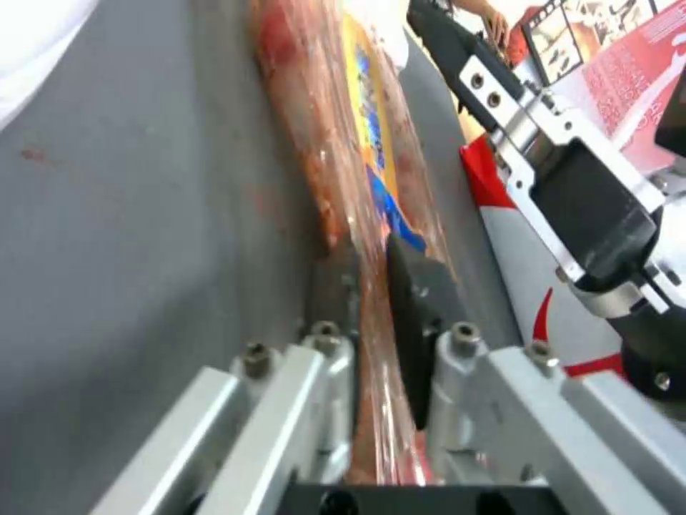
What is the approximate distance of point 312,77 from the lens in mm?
152

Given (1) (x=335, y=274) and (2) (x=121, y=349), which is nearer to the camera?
(2) (x=121, y=349)

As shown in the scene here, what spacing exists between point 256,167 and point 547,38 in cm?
150.4

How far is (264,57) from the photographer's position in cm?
17.1

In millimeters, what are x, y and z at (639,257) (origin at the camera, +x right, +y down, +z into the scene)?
(125, 0, 144)

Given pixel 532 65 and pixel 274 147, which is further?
pixel 532 65

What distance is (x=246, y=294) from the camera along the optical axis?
5.10 inches

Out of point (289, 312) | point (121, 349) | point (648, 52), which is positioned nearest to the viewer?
point (121, 349)

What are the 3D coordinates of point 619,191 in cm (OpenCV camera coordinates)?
(11.3, -2.0, 14.0)

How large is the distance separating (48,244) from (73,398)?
0.101 ft

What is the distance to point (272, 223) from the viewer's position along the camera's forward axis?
0.15m

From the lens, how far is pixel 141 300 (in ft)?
0.33

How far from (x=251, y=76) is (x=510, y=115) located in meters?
0.12

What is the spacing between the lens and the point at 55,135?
9.7 cm

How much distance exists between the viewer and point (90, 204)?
0.10m

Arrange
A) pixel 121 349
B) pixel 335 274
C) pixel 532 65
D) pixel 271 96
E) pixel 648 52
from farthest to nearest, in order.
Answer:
pixel 532 65 > pixel 648 52 > pixel 271 96 > pixel 335 274 > pixel 121 349

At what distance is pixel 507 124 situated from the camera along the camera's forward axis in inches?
6.19

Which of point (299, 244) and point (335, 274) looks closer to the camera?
point (335, 274)

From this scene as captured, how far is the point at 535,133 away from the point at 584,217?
0.113 feet

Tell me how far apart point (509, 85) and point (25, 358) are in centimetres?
18.5

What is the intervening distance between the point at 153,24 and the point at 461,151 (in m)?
0.37

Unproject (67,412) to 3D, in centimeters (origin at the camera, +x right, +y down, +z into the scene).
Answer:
(-6.5, 2.8, 8.2)

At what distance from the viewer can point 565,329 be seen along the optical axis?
306 mm
